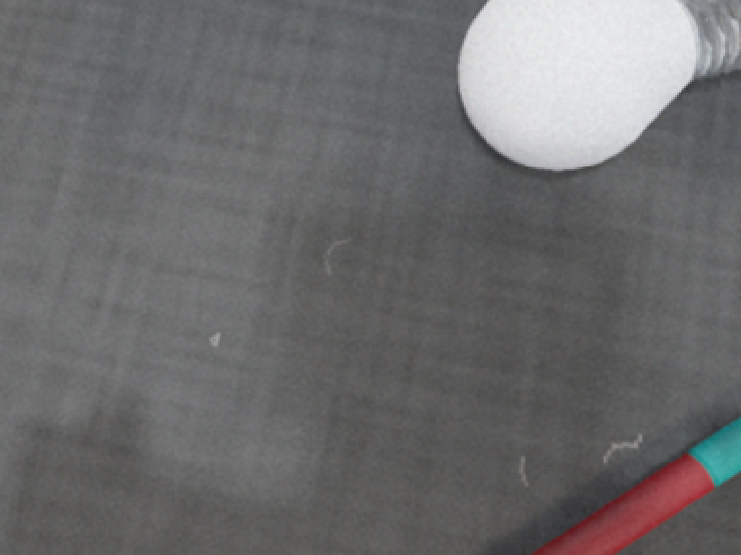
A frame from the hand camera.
[request] lateral offset of the surface at (246, 320) from the gripper fingers? Use millimetres. Reply in plain English.
[reply] Maybe 23 millimetres left.
[request] How should the TCP move, along its own three axes, to reach the bulb? Use millimetres. Reply in plain English.
[reply] Move 37 millimetres right, 48 millimetres up and 59 millimetres forward.
[request] The surface at (246, 320) — depth? Use millimetres. Reply in plain English.
[reply] That's 173 millimetres.
[request] Approach-axis distance from fingertips to the surface at (369, 160), please. Use millimetres. Reply in plain English.
[reply] About 88 millimetres along the axis.
[request] I'm the arm. In my wrist camera, how far is the surface at (369, 160) above or below where I'm pointing? Use millimetres. Reply in plain English.
[reply] Should be 25 millimetres up.
